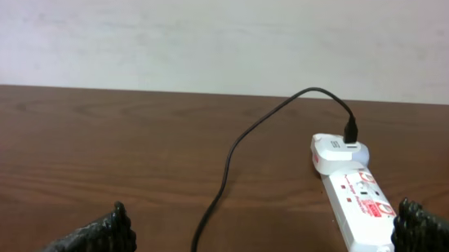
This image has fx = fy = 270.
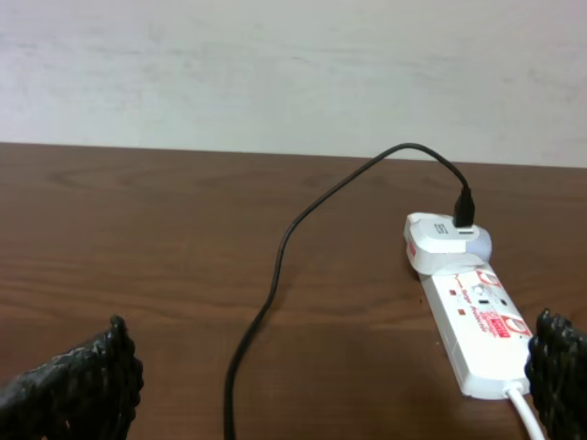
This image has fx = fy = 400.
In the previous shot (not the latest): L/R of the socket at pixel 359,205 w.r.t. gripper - right
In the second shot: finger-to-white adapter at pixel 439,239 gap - 27.4 cm
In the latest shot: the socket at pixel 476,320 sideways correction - 10.9 cm right
